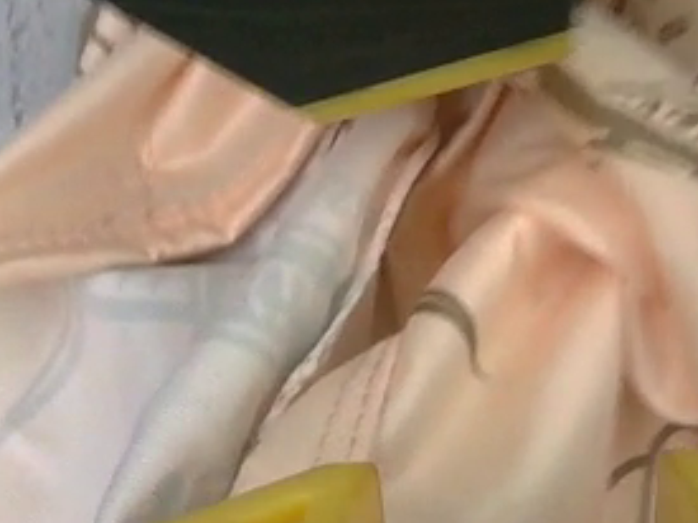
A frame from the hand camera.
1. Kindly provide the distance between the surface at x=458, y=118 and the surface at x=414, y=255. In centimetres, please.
2.4 cm
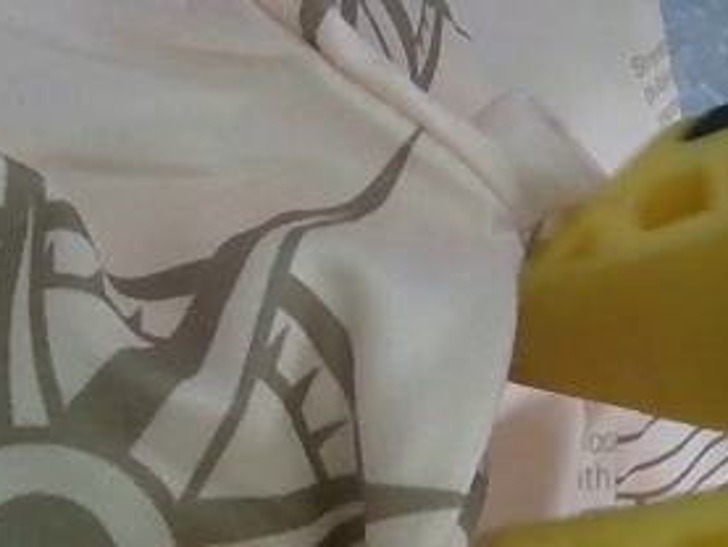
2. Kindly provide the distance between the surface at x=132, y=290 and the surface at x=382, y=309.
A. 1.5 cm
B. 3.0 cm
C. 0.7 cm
B
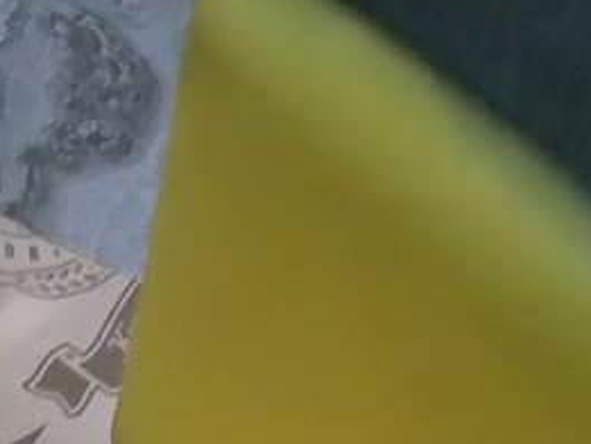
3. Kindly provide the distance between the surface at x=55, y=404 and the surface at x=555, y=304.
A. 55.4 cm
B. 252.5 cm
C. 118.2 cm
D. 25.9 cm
D
